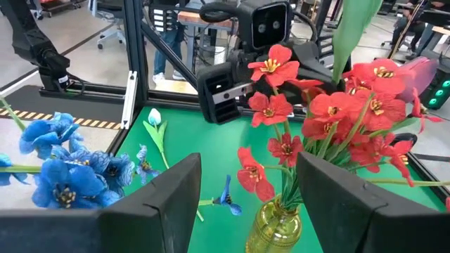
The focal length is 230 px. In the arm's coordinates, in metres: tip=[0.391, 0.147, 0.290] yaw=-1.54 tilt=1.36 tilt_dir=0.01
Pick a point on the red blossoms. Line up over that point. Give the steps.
Red blossoms: at (337, 112)
Going straight down, the gripper lands: below the image
Gap right in the image ≈ 0.068 m
Gap up in the image ≈ 0.055 m
Image right, in the arm's axes = (cos(yaw), sin(yaw)) = (cos(-1.54), sin(-1.54)) = (0.031, -1.000)
Image up, in the arm's axes = (-sin(yaw), cos(yaw)) = (1.000, 0.031)
Move = gap right · image right + gap up · image up = 0.068 · (0.031, -1.000) + 0.055 · (1.000, 0.031) = (0.057, -0.066) m
New position = tip + move = (0.391, 0.147) + (0.057, -0.066) = (0.448, 0.081) m
Length of the move = √(0.057² + (-0.066)²) = 0.087 m
Lined up before moving (within 0.02 m)? 0.087 ≥ 0.02, so no
